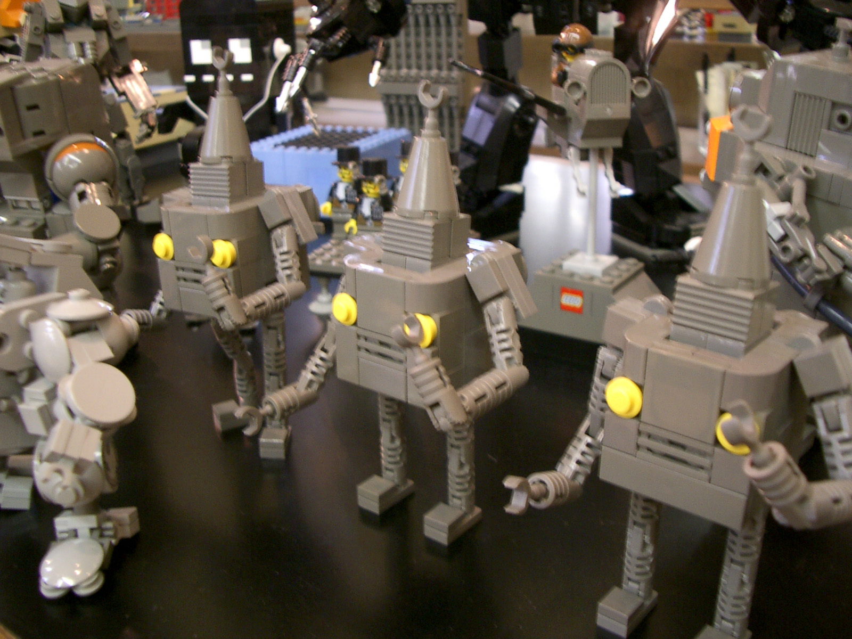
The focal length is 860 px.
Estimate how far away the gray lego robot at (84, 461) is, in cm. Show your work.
Opposite edges: (84, 289), (84, 596)
Real span: about 7.5 cm
Span in the image = 596 - 289 = 307 px
Depth = focal length * real span / span in the image = 860 * 7.5 / 307 = 21.0 cm
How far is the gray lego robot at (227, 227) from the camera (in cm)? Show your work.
Opposite edges: (214, 49), (285, 457)
Real span: about 12.8 cm
Span in the image = sqrt((285 - 214)^2 + (457 - 49)^2) = 414 px
Depth = focal length * real span / span in the image = 860 * 12.8 / 414 = 26.6 cm
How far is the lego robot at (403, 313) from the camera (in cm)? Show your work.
Opposite edges: (423, 81), (449, 543)
Real span: about 12.1 cm
Span in the image = sqrt((449 - 423)^2 + (543 - 81)^2) = 463 px
Depth = focal length * real span / span in the image = 860 * 12.1 / 463 = 22.5 cm
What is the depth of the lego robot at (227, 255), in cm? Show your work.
Opposite edges: (214, 49), (283, 458)
Real span: about 12.8 cm
Span in the image = sqrt((283 - 214)^2 + (458 - 49)^2) = 415 px
Depth = focal length * real span / span in the image = 860 * 12.8 / 415 = 26.5 cm
